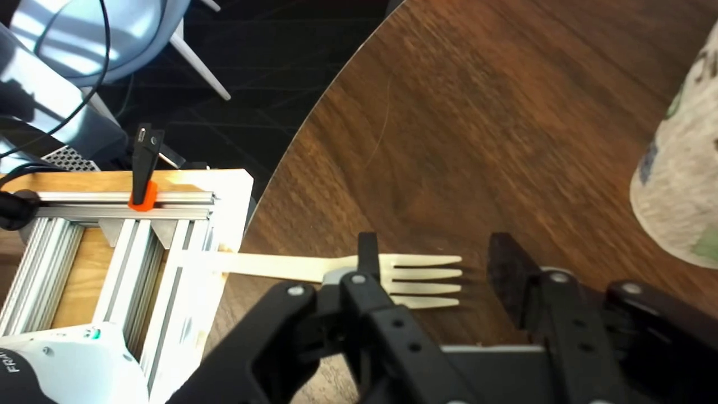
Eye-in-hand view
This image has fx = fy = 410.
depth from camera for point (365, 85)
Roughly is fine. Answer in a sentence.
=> From the look of it, point (365, 85) is 0.23 metres from the camera.
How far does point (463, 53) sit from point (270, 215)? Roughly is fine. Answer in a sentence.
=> Measured in 3D, the distance from point (270, 215) to point (463, 53) is 0.13 metres.
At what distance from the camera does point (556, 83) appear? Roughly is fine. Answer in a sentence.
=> From the viewpoint of this photo, point (556, 83) is 0.20 metres away.
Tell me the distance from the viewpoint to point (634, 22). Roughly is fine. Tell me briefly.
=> The z-distance from the camera to point (634, 22) is 0.21 metres.
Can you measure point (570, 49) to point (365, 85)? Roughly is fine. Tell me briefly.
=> The estimated distance from point (365, 85) to point (570, 49) is 0.11 metres.
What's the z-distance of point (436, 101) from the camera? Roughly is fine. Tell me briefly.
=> Point (436, 101) appears at a camera distance of 0.21 metres.
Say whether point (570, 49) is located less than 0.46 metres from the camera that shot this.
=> yes
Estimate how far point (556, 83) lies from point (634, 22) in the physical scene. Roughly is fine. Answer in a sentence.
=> The vector from point (634, 22) to point (556, 83) has a length of 0.05 metres.
